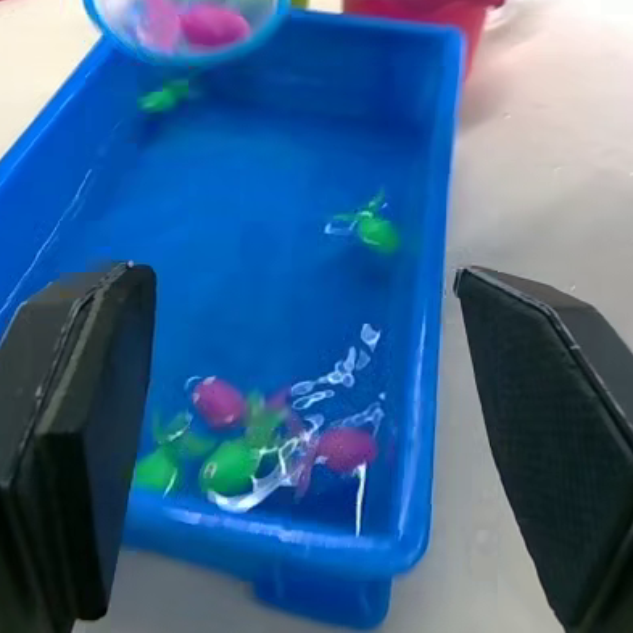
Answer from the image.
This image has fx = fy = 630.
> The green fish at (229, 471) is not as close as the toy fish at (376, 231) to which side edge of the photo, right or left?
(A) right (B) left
(A) right
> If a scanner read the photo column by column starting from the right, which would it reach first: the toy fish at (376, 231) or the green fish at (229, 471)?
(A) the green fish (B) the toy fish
(B) the toy fish
